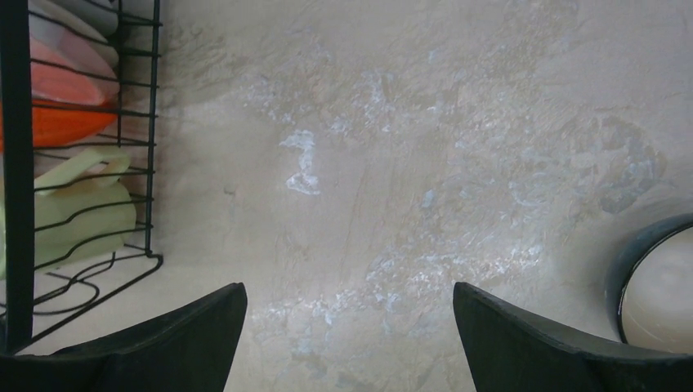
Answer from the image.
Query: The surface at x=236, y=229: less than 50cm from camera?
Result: Yes
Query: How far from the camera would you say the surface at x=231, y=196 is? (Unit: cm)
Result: 34.5cm
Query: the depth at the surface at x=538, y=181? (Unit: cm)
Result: 28.5cm
